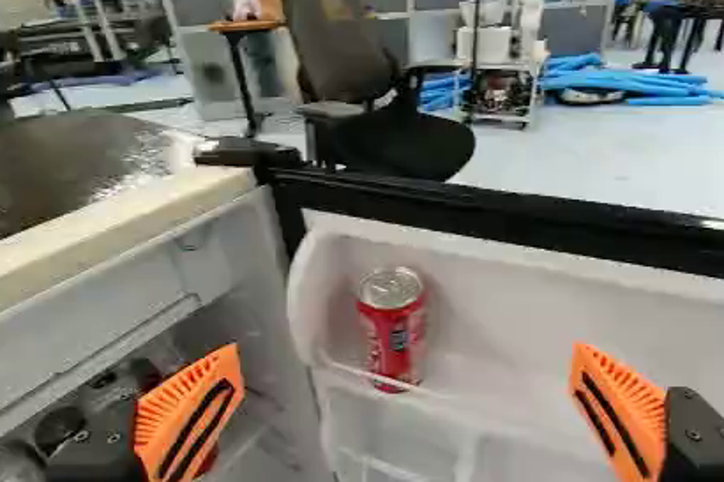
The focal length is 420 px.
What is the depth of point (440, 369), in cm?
38.2
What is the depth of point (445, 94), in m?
3.327
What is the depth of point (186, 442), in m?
0.140
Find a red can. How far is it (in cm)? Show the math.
Position in the image: (391, 293)
Edges: (392, 269), (392, 378)
Apparent size = 378 − 269 = 109 px
Actual size ≈ 9.3 cm
Distance = focal length × actual size / apparent size = 420 × 9.3 / 109 = 35.8 cm
